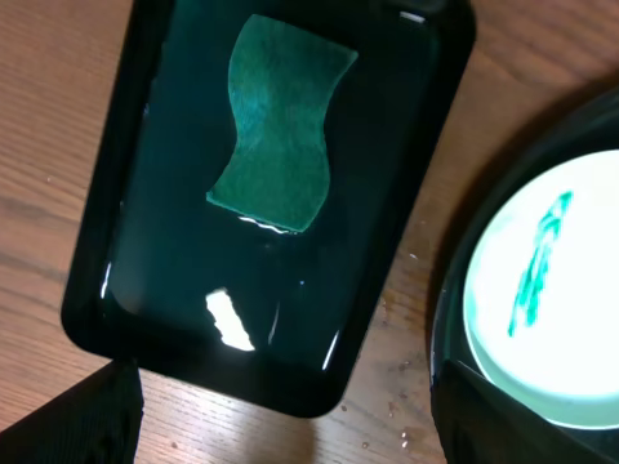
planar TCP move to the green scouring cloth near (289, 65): right: 0.1 cm, up: 5.3 cm
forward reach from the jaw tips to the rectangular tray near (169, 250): 18.4 cm
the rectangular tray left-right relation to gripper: left
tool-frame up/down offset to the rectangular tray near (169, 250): down: 6.7 cm
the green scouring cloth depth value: 24.3 cm
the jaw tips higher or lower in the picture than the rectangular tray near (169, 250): lower
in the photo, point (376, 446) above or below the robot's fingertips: below
